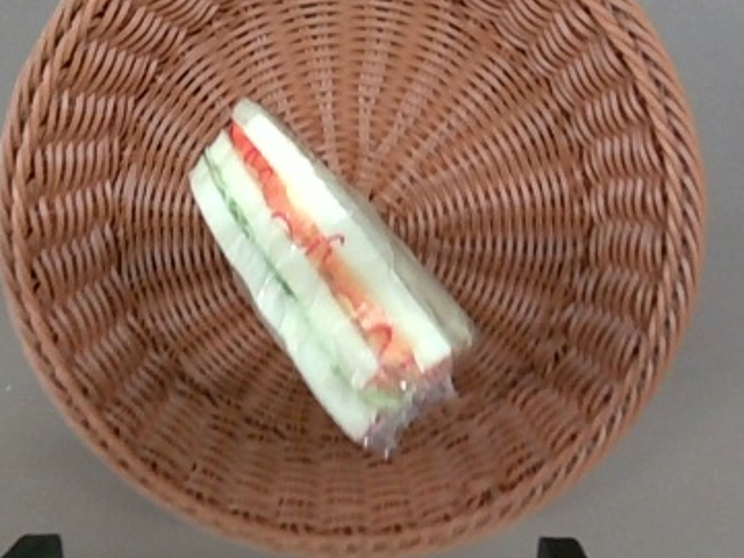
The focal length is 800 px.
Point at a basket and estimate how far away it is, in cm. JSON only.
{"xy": [114, 56], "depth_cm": 33.1}
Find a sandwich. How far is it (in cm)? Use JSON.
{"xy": [330, 272], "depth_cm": 28.7}
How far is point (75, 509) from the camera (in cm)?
42.0
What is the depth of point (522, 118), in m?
0.35
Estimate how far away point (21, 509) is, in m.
0.42
